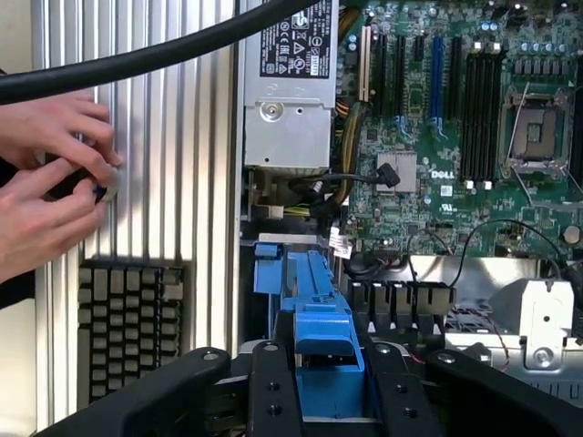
**Question:** please estimate depth for the point at (117, 418)
A rough figure will do. Use a full sentence.
**Answer:** The camera is separated from the point at (117, 418) by 7 centimetres.

**Question:** Which is further into the scene, the point at (96, 310) or the point at (219, 384)? Use a full sentence.
**Answer:** Of the point at (96, 310) and the point at (219, 384), the camera is farther from the point at (96, 310).

**Question:** Camera distance of the point at (475, 29)? A rough figure will do. Use a full sentence.
**Answer:** Along the camera's viewing axis, the point at (475, 29) is 40 centimetres out.

**Question:** What's the depth of the point at (72, 96) in this frame? A rough figure will do. Use a full sentence.
**Answer:** Along the camera's viewing axis, the point at (72, 96) is 40 centimetres out.

**Question:** How far from the camera would you say the point at (558, 81) is? A rough figure will do. Use a full sentence.
**Answer:** The estimated depth of the point at (558, 81) from the camera is 40 centimetres.

**Question:** Can you tell how far the point at (49, 108) is from the camera? A rough figure will do. Use a full sentence.
**Answer:** The z-distance from the camera to the point at (49, 108) is 36 centimetres.

